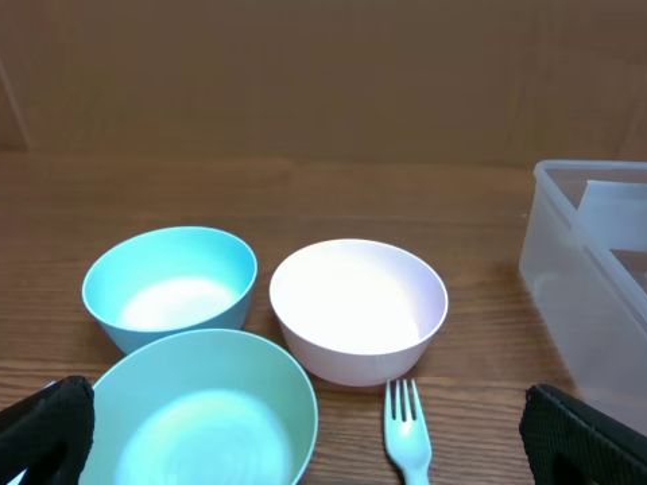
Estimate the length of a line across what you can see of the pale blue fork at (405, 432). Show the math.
True span: about 2.4 cm
Opposite edges: (384, 432), (427, 432)
Apparent span = 427 - 384 = 43 px
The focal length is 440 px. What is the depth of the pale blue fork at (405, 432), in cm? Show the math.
Distance from the camera = focal length * true span / apparent span = 440 * 2.4 / 43 = 24.6 cm
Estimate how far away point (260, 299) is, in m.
0.356
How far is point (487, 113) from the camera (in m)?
0.553
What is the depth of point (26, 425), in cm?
7.3
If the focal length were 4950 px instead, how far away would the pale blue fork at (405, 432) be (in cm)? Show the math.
Distance from the camera = focal length * true span / apparent span = 4950 * 2.4 / 43 = 276.3 cm
